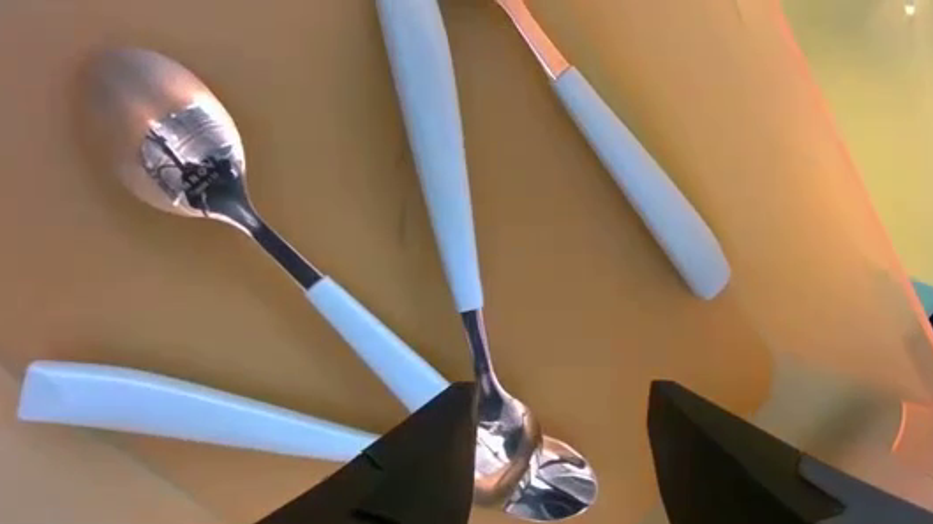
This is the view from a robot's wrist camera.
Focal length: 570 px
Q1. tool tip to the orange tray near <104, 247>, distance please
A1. Estimated at 12.1 centimetres.

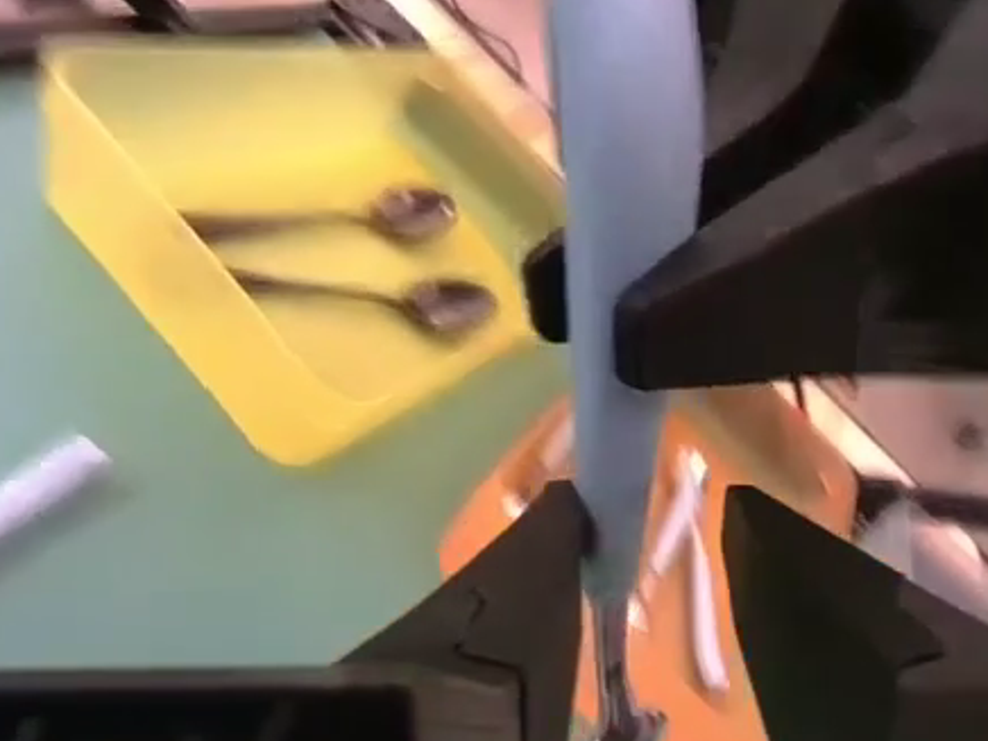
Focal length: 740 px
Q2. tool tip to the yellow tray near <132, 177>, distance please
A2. Estimated at 26.6 centimetres.

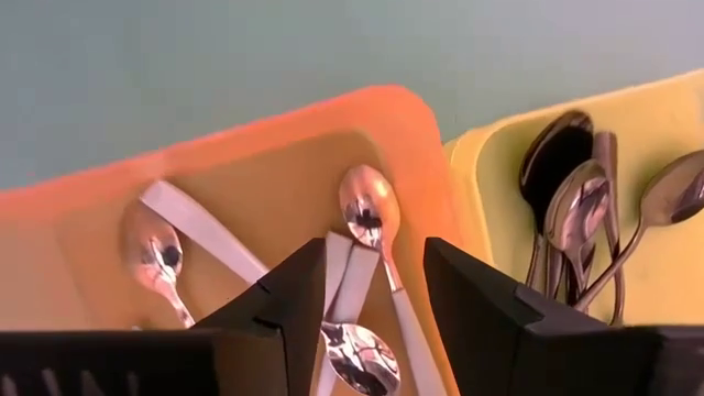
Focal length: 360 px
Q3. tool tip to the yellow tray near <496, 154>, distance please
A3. Estimated at 12.1 centimetres.

